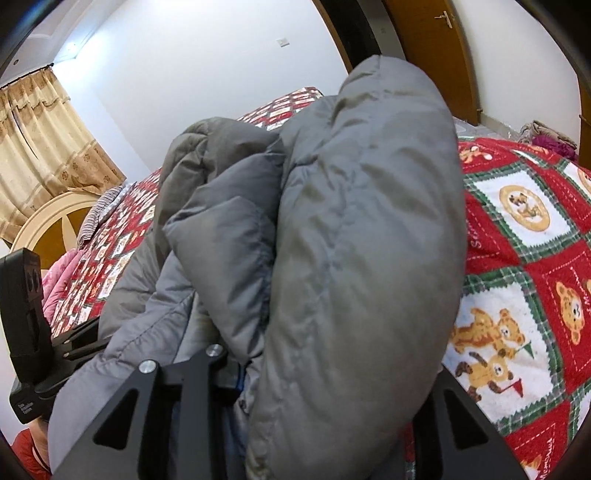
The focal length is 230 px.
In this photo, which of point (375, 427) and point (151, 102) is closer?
point (375, 427)

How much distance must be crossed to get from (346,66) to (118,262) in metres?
2.135

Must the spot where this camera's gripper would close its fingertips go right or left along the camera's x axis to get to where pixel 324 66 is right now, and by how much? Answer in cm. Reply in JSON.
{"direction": "right", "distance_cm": 30.9}

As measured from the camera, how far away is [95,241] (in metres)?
0.830

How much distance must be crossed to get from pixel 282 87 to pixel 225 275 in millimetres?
2101

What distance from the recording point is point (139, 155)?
6.507 feet

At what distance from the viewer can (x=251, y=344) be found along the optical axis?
80 mm

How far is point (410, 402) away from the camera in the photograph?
45mm

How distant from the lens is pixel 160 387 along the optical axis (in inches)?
2.33

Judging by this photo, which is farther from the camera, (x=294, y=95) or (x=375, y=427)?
(x=294, y=95)

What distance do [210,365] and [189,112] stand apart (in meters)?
2.331

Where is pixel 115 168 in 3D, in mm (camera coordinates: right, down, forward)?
(-1650, -793, 1581)

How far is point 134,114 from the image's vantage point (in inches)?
63.84

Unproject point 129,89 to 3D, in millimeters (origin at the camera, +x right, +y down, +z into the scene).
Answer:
(-1626, -1655, 1400)

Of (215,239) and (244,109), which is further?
(244,109)

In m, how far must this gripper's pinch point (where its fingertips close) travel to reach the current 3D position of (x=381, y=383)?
0.085

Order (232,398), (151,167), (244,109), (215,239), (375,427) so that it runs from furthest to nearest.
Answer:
(151,167) → (244,109) → (215,239) → (232,398) → (375,427)

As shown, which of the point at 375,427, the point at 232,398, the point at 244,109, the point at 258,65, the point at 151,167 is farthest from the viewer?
the point at 151,167

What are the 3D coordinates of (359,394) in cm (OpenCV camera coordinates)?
(1.8, 3.7, 4.8)

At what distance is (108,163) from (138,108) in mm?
671

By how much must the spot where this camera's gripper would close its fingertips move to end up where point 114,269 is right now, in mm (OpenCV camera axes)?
(-422, 6, 297)

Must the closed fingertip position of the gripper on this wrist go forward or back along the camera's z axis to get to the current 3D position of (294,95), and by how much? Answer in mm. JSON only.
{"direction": "forward", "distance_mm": 740}

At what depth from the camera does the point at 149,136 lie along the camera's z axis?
183.2 centimetres

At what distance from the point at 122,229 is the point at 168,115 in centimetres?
177.4

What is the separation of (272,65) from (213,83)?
550mm

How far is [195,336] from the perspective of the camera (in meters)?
0.094

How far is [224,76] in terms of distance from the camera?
1499 millimetres
